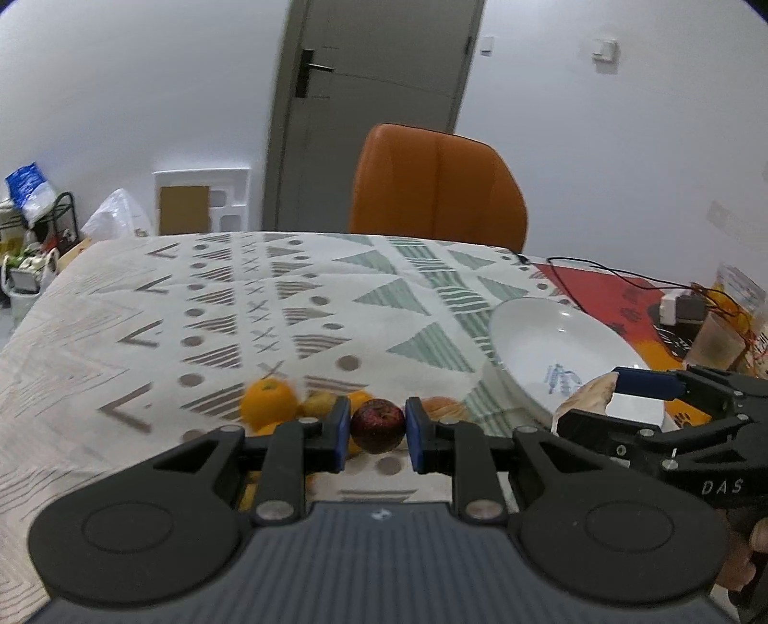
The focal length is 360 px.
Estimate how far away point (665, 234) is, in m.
0.707
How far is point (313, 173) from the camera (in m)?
1.571
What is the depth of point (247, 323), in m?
0.312
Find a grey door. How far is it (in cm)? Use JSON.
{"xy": [374, 96], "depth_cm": 142.6}
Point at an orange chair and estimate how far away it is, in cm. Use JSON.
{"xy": [437, 182], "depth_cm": 80.6}
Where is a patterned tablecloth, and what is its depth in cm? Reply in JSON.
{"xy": [144, 312], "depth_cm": 29.2}
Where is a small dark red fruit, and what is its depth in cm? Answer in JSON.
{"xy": [377, 426], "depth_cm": 12.7}
